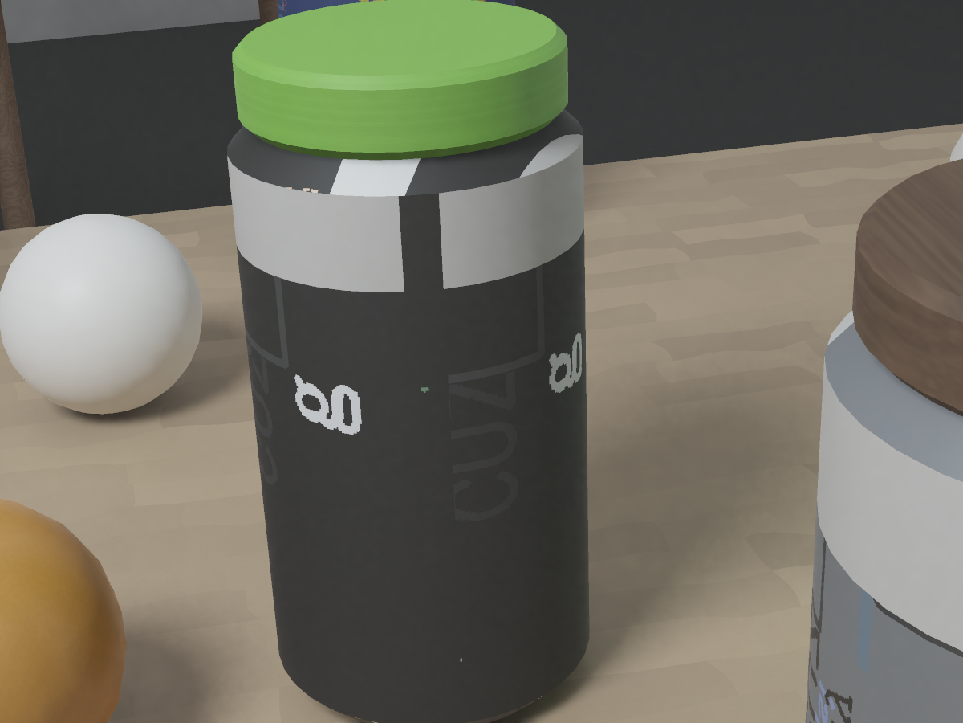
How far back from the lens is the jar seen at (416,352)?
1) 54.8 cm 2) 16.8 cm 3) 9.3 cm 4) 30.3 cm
4)
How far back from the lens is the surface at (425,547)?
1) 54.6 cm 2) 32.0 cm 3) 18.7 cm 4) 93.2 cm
2)
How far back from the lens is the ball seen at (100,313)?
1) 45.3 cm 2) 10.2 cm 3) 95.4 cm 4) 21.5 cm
1)
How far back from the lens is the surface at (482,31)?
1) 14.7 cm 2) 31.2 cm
2)
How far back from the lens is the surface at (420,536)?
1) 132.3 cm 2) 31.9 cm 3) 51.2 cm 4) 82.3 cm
2)
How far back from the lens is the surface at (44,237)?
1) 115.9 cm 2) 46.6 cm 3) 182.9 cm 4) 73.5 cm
2)
